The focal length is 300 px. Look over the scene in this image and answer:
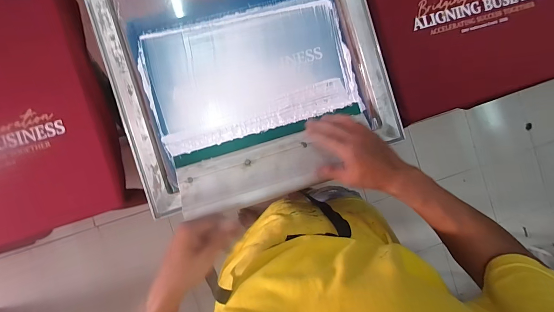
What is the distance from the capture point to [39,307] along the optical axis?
1360 millimetres

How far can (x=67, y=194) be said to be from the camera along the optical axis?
1.752 ft

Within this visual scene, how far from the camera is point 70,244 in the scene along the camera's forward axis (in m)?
1.282

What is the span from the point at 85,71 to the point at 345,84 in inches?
18.73

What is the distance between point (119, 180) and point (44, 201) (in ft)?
0.424

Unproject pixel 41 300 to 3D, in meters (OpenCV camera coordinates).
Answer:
(-1.021, 0.627, 1.292)

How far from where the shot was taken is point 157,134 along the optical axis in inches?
20.98

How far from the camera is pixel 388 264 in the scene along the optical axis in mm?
329

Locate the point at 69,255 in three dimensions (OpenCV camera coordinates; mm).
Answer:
(-893, 427, 1284)

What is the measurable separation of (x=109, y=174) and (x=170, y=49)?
0.823ft

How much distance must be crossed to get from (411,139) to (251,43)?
1080 mm

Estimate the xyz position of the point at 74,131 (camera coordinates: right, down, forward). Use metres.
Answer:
(-0.353, -0.043, 0.518)

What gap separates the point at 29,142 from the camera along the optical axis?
50.9 centimetres

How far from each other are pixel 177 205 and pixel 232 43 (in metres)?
0.305

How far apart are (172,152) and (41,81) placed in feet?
0.858

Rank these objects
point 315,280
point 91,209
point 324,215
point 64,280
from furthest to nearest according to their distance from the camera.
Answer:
1. point 64,280
2. point 91,209
3. point 324,215
4. point 315,280

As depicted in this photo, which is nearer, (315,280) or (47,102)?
(315,280)

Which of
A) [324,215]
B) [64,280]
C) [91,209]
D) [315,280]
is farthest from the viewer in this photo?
[64,280]

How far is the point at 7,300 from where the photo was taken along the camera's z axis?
4.186ft

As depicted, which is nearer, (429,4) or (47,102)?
(47,102)

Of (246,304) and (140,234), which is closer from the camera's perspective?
(246,304)

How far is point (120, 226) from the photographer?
1319mm

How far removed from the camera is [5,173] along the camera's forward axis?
0.514m
